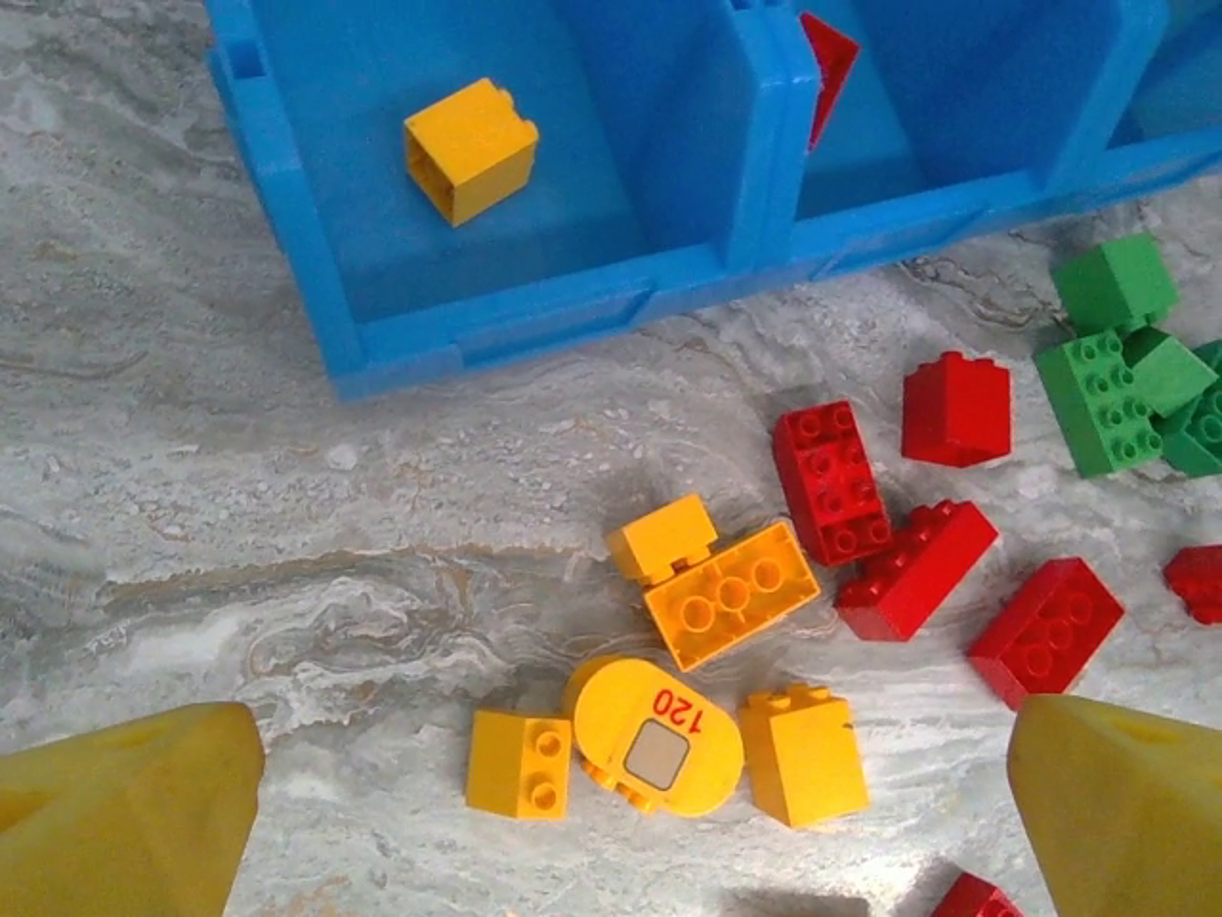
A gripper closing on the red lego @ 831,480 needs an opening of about 37 millimeters.
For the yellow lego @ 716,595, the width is 32 millimeters.
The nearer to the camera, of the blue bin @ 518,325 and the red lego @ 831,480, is the blue bin.
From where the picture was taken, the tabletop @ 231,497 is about 267 millimeters away.
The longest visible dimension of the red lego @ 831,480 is 65 millimeters.
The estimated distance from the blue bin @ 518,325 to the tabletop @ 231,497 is 121 millimeters.
